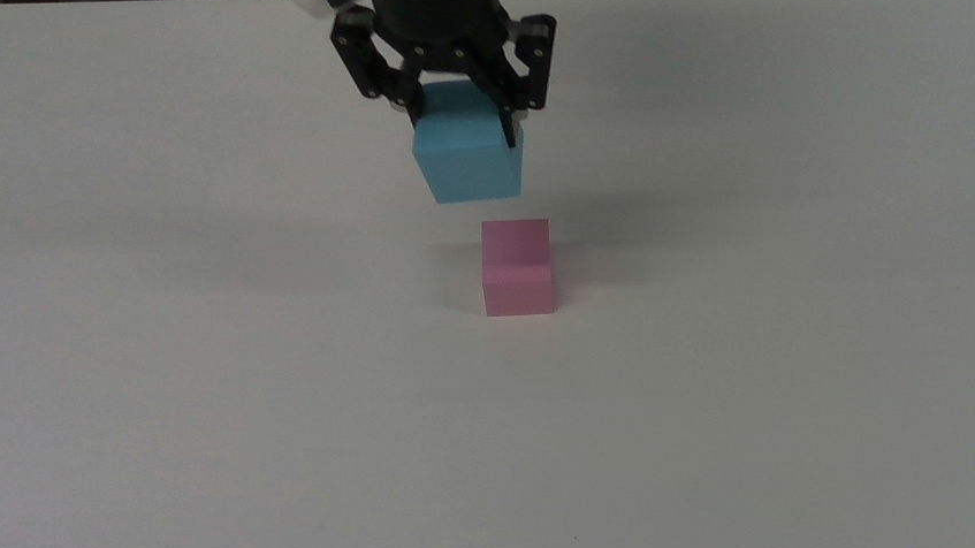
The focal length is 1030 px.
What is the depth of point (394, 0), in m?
0.575
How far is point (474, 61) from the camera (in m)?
0.638
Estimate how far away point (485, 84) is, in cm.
65.8
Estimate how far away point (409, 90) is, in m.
0.678
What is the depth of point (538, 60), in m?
0.639
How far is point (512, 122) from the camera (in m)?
0.705
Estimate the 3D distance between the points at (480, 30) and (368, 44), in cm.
8.1
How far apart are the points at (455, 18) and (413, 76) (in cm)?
7.9
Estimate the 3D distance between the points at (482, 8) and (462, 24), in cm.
1.7
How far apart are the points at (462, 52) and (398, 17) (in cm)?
5.3
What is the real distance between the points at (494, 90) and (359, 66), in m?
0.088
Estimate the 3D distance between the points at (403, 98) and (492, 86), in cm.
6.8
